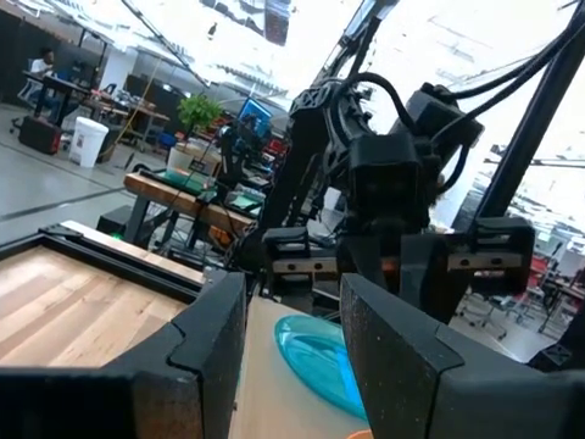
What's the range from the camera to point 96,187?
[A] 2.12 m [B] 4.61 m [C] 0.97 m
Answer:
[B]
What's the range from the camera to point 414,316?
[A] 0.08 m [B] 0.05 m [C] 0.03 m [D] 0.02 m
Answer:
[A]
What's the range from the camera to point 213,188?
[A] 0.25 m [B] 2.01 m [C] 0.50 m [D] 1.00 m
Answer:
[B]
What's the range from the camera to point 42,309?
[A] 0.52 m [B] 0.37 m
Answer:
[A]
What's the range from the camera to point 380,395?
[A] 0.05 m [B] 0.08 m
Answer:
[B]
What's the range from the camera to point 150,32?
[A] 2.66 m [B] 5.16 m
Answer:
[B]
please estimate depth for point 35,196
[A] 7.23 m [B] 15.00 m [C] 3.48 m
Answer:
[C]
